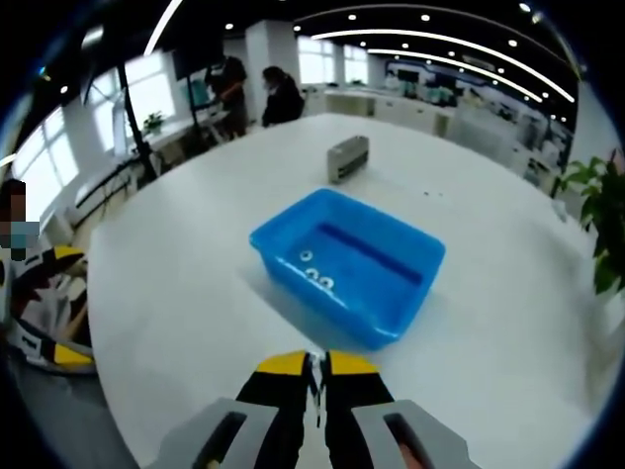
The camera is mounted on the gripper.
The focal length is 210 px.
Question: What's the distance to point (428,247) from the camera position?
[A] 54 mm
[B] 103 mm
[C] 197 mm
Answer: C

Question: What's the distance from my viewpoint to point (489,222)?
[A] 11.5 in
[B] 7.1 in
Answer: A

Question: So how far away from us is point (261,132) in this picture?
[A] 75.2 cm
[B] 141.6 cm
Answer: A

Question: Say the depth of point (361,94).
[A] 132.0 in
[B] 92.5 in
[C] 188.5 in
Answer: B

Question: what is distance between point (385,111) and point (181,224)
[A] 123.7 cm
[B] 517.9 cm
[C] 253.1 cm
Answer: C

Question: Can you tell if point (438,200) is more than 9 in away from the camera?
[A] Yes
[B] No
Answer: A

